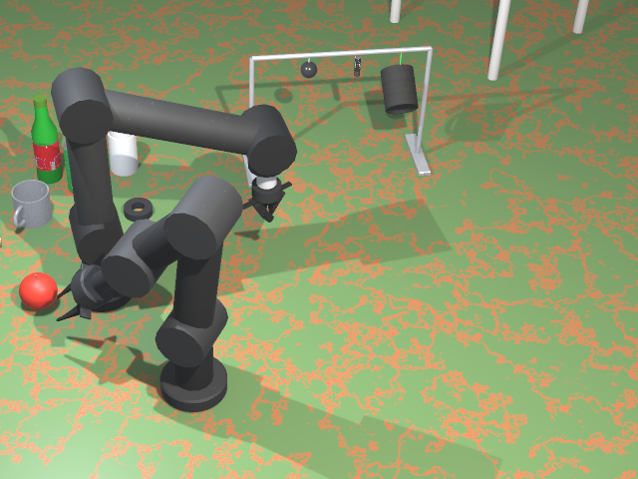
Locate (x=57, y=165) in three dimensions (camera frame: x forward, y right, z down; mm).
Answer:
(2889, -627, -178)

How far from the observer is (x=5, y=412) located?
7.817 ft

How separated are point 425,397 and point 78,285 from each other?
28.81 inches

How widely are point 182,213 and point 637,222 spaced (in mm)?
1306

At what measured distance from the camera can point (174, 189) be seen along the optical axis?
291.8 cm

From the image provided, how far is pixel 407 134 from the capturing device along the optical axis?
310.5 centimetres

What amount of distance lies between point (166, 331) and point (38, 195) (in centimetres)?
71.6

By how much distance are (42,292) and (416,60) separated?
1345mm

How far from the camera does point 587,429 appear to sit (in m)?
2.42

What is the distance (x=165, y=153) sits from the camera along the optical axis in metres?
3.02

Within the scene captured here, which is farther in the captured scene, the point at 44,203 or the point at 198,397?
the point at 44,203

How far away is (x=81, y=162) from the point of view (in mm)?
2355

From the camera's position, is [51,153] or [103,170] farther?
[51,153]

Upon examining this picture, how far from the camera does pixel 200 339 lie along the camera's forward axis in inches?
89.59

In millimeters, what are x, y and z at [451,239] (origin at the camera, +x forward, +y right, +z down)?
(2827, 310, -1)

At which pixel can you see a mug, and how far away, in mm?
(399, 89), 2847 mm

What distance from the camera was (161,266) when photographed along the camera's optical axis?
87.74 inches

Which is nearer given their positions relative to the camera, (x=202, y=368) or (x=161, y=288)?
(x=202, y=368)
